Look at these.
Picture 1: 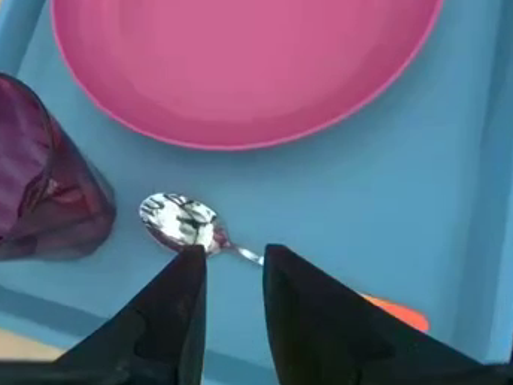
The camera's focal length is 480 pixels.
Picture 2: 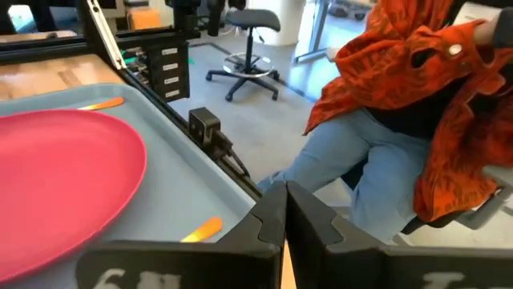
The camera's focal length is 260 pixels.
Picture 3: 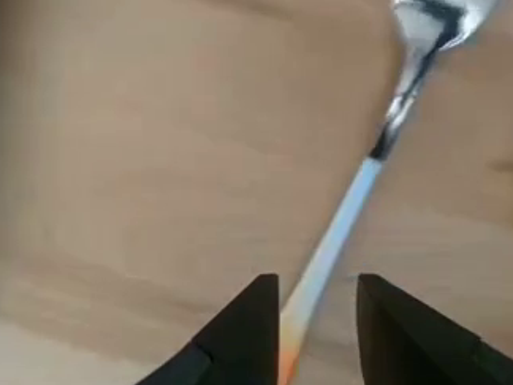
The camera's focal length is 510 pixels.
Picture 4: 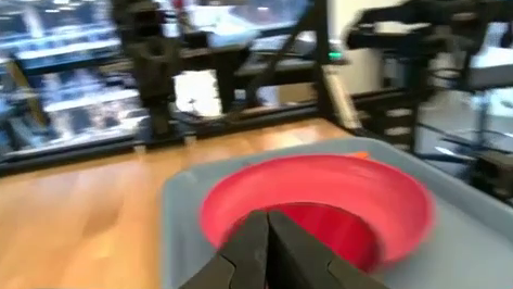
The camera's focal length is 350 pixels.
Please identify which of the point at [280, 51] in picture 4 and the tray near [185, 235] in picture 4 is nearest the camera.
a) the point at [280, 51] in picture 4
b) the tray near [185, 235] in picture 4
b
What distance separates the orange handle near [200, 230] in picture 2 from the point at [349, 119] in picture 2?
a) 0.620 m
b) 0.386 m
a
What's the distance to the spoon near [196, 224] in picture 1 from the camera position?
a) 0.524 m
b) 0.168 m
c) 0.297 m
c
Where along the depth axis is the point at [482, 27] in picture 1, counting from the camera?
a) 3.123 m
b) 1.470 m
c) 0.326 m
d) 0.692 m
c
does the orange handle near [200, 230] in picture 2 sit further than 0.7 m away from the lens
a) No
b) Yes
a
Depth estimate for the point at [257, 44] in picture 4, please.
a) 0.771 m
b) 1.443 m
b
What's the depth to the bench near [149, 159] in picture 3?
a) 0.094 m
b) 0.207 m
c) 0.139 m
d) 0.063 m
c
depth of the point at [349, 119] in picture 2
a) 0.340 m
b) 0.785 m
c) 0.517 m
b
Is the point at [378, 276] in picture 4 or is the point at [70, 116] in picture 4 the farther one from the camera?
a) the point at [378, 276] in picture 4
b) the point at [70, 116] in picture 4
b
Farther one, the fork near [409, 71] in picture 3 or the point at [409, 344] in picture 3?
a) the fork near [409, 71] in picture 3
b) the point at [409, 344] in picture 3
a
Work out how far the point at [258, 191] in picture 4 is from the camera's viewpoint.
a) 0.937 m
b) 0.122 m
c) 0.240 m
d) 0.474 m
d
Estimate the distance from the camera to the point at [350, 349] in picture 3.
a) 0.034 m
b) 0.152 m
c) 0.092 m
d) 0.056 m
b
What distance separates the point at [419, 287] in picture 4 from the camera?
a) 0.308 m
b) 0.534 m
a
